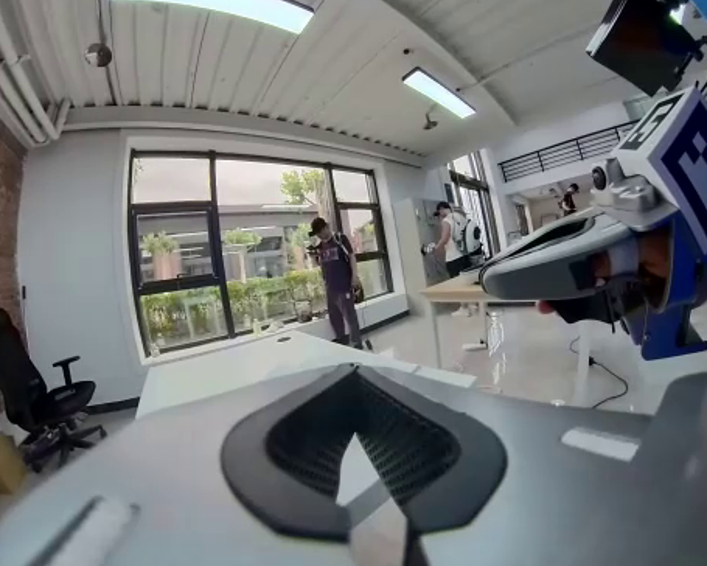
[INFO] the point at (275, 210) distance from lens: 287 centimetres.
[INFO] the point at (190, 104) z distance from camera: 170 centimetres.
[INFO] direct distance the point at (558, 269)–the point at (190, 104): 302 centimetres.
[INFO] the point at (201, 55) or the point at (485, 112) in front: The point at (201, 55).
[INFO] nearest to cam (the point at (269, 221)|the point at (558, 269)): The point at (558, 269).
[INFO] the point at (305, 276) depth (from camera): 314 centimetres.
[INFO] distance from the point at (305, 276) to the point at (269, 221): 87 centimetres.
